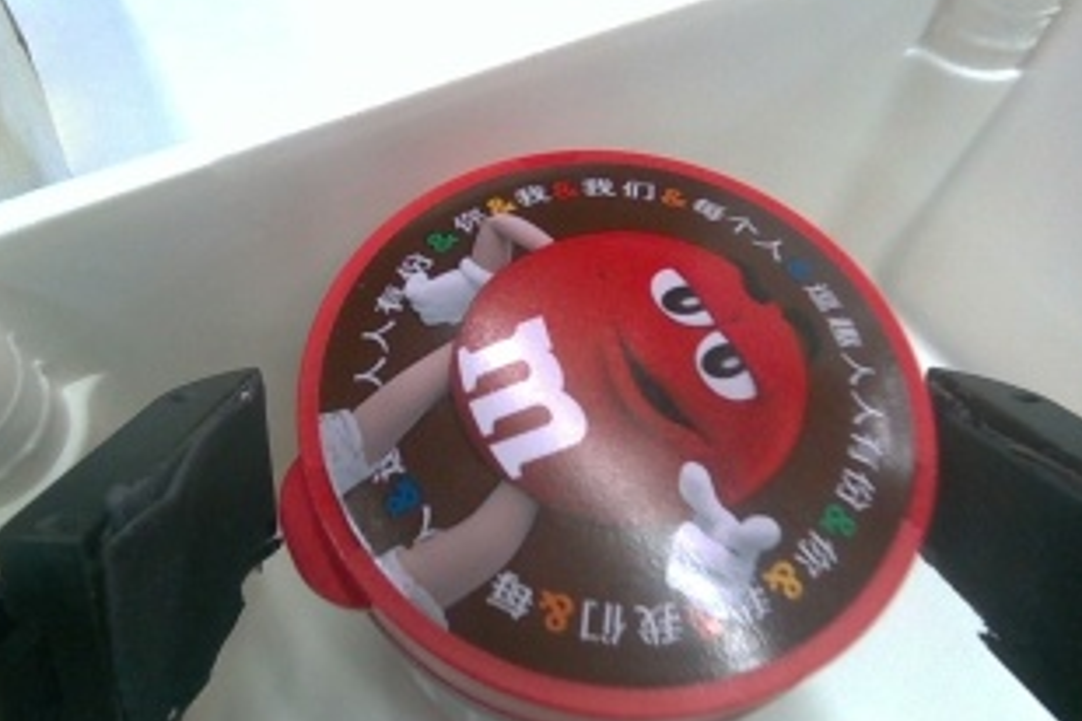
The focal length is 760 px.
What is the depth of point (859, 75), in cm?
13.7
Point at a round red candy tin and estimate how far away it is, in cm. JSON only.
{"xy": [611, 477], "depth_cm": 6.9}
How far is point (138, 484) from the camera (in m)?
0.065
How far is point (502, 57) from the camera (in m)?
0.094
